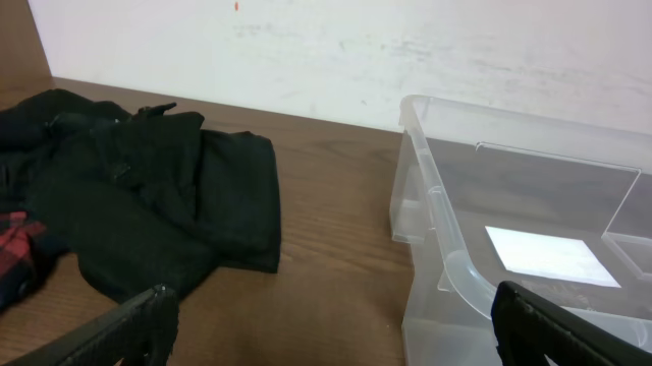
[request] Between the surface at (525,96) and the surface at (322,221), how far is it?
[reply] approx. 44.4 cm
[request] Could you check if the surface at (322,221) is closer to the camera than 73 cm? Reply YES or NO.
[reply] YES
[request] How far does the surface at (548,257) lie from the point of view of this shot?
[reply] approx. 35.9 cm
